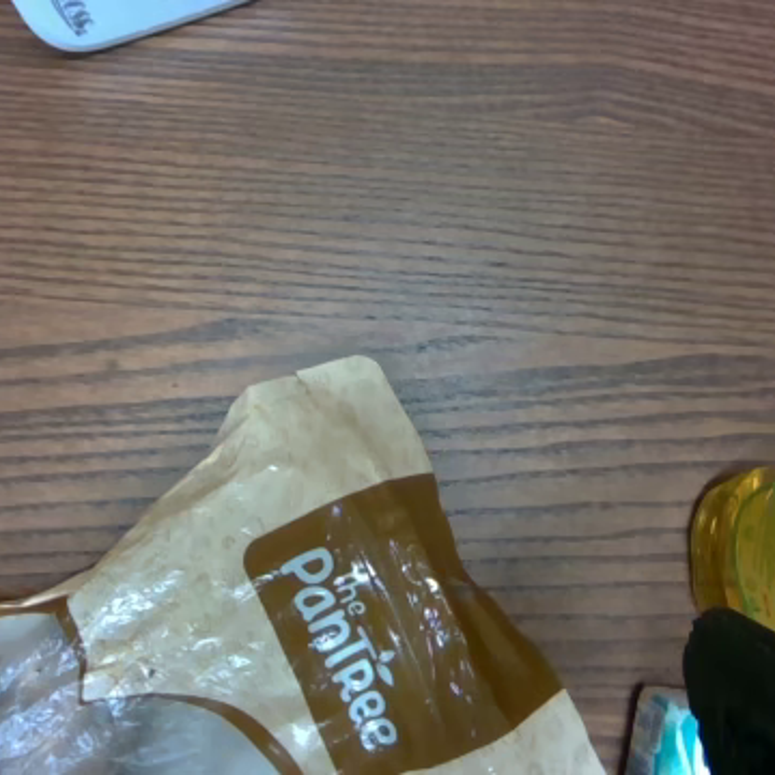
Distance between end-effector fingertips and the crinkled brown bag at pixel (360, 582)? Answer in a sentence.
The gap from the gripper tips to the crinkled brown bag at pixel (360, 582) is around 85 mm.
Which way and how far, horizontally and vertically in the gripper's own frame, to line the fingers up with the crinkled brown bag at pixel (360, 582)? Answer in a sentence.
The in-plane displacement from the gripper axis to the crinkled brown bag at pixel (360, 582) amounts to 2 mm right and 49 mm down.
